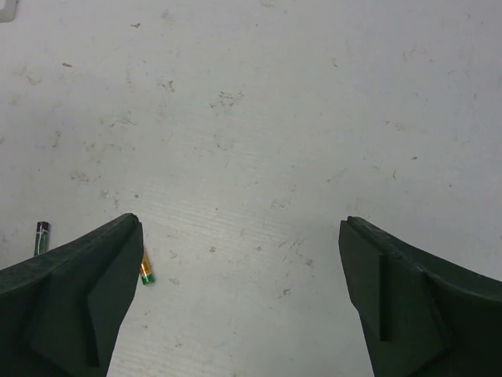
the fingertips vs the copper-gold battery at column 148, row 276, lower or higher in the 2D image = higher
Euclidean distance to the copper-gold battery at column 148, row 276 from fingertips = 21.0cm
